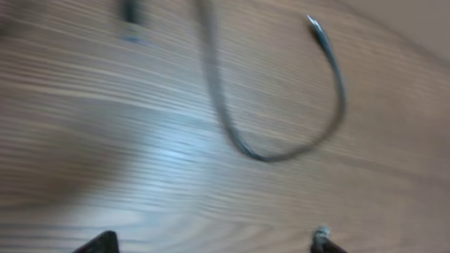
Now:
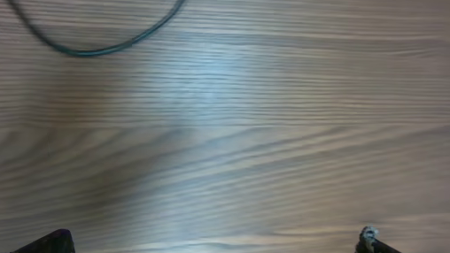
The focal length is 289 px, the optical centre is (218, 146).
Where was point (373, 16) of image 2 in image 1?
[437, 158]
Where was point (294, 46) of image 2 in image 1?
[391, 173]
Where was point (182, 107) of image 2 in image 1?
[314, 212]
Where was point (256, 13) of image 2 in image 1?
[373, 145]
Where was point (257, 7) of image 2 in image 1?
[374, 141]
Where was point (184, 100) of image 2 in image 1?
[316, 206]
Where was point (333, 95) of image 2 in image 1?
[407, 215]
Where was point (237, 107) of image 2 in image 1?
[349, 217]
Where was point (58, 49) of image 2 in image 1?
[240, 150]
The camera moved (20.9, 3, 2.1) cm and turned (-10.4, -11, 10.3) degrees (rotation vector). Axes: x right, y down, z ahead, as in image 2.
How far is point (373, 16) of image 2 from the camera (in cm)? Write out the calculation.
Same point in image 1: (437, 158)
Lens distortion: small
Corrected for the turn = (437, 158) rotated by (10.4, 11, -10.3) degrees = (541, 48)
Shift in x = 541 − 373 = 168 px
Pixels from centre = 541 − 218 = 323 px
Depth = (focal length × move right − pixels from centre × move ahead) ÷ shift = (289 × 20.9 − 323 × 2.1) ÷ 168 = (6040.1 − 678.3) ÷ 168 = 5361.8 ÷ 168 = 31.9 cm
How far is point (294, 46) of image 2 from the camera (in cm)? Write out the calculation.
Same point in image 1: (391, 173)
Lens distortion: small
Corrected for the turn = (391, 173) rotated by (10.4, 11, -10.3) degrees = (477, 78)
Shift in x = 477 − 294 = 183 px
Pixels from centre = 477 − 218 = 259 px
Depth = (focal length × move right − pixels from centre × move ahead) ÷ shift = (289 × 20.9 − 259 × 2.1) ÷ 183 = (6040.1 − 543.9) ÷ 183 = 5496.2 ÷ 183 = 30.0 cm
